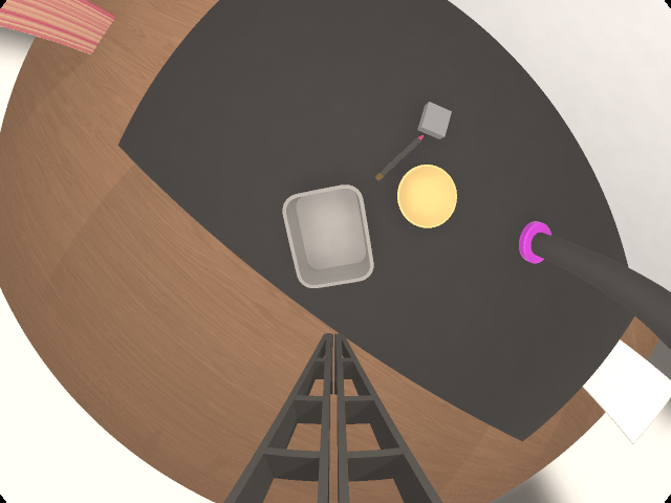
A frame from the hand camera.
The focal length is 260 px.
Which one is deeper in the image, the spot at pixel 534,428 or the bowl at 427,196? spot at pixel 534,428
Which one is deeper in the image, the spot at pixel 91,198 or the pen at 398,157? spot at pixel 91,198
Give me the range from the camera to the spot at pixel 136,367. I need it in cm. 147.6
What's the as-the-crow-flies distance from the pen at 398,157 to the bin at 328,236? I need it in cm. 18.6
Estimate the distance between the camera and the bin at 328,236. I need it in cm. 45.8
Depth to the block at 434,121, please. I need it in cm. 37.6
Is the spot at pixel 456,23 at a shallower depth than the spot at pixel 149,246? yes
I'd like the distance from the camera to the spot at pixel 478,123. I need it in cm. 39.5
